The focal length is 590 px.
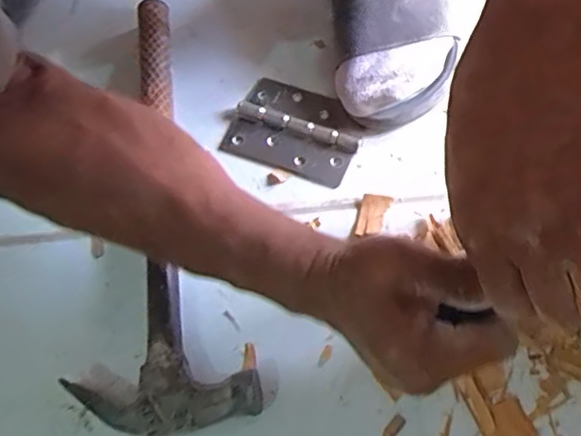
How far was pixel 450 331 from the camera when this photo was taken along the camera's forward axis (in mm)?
289

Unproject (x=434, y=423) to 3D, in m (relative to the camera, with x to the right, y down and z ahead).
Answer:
(0.091, 0.129, 0.368)

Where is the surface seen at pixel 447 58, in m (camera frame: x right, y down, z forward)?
(0.126, -0.129, 0.455)

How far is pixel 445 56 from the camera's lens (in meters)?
0.454

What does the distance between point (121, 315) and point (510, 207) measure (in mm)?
308

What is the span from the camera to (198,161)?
34.5 cm

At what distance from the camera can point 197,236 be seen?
31.8 cm

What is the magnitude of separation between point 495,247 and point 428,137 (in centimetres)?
24.3

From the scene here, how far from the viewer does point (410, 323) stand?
11.07 inches

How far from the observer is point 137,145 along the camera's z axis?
0.338 m

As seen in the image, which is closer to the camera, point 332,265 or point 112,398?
point 332,265

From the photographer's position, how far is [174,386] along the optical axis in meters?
0.381

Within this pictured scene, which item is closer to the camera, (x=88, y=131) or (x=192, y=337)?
(x=88, y=131)

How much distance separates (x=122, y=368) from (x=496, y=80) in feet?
1.026

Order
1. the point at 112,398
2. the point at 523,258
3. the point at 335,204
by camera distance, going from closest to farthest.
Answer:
the point at 523,258 < the point at 112,398 < the point at 335,204

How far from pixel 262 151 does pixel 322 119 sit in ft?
0.178

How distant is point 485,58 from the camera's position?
8.44 inches

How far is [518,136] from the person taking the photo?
203 mm

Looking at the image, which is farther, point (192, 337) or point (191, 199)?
point (192, 337)

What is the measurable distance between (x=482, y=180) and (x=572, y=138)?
1.41 inches

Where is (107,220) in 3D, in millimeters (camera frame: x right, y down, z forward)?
(-95, 1, 328)

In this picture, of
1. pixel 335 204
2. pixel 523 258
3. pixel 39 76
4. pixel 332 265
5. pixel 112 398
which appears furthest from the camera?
pixel 335 204

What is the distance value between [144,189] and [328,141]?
17.8 cm
